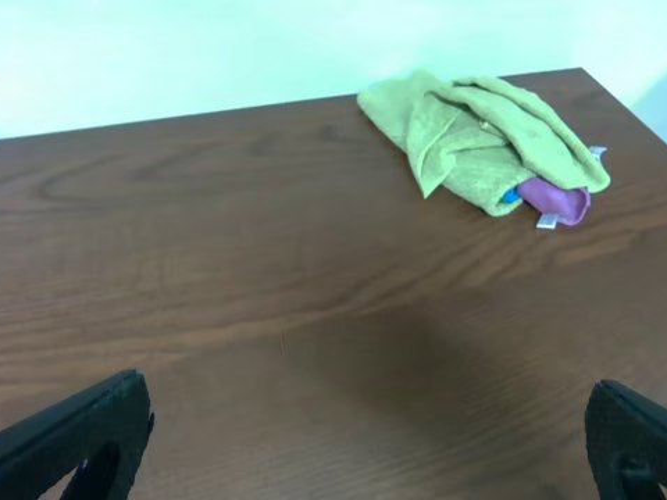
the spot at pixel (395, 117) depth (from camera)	0.569 meters
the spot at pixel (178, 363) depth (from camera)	0.394 meters
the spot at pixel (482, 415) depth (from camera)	0.362 meters
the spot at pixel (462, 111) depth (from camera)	0.503 meters
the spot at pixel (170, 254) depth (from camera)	0.465 meters
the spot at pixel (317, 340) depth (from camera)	0.405 meters
